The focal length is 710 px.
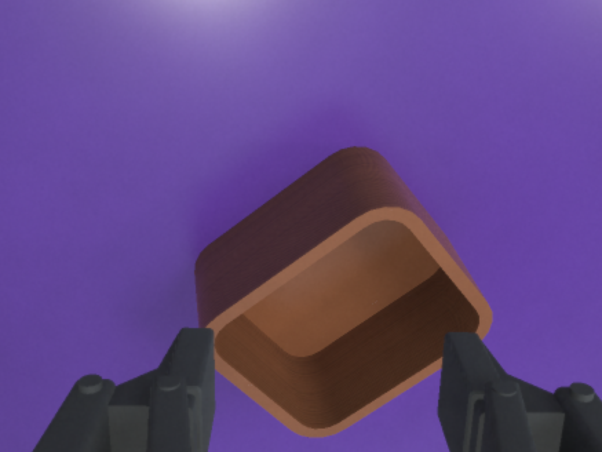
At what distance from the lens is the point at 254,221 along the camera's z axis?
0.270 m

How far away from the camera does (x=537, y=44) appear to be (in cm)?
25.7

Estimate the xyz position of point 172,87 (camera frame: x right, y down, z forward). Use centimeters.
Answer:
(-4.4, -4.7, 24.2)

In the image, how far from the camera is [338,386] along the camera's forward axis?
0.296m

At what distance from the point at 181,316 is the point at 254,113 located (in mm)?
95

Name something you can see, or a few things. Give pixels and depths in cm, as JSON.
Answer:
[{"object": "tray", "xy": [342, 302], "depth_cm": 30.3}]

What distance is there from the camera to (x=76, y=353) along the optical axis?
11.72 inches

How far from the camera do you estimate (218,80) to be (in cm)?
24.4

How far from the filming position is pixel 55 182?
254mm

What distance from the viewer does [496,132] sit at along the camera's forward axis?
10.80 inches

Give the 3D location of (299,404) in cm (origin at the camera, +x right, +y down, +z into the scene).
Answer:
(-0.1, 7.2, 28.9)

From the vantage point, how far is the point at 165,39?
233 millimetres

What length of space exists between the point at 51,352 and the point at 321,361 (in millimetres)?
113
